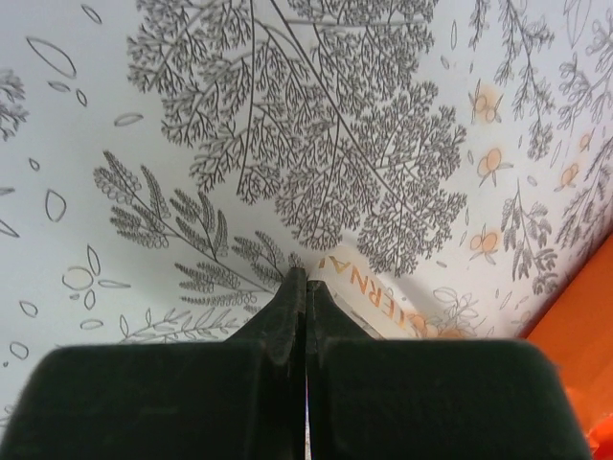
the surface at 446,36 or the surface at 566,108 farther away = surface at 566,108
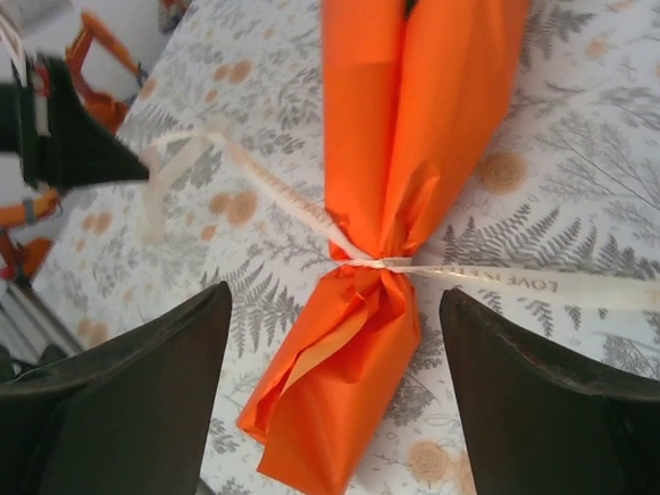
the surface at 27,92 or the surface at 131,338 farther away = surface at 27,92
